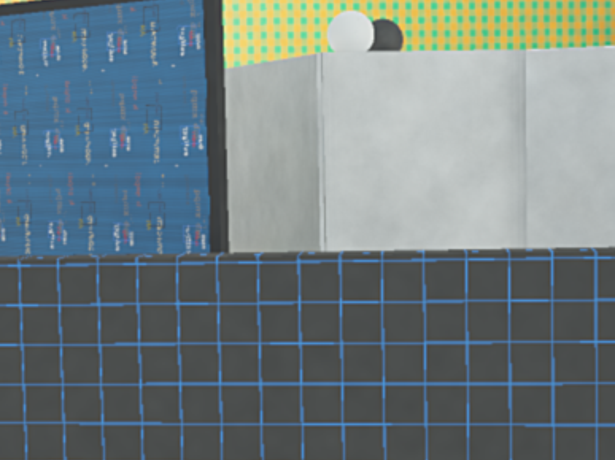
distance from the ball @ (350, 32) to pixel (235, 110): 0.18 m
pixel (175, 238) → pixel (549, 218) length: 0.43 m
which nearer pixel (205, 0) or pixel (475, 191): Pixel (205, 0)
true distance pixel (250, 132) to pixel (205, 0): 0.47 m
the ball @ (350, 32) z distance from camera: 1.28 m
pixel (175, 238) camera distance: 0.94 m
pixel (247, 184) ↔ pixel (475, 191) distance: 0.24 m
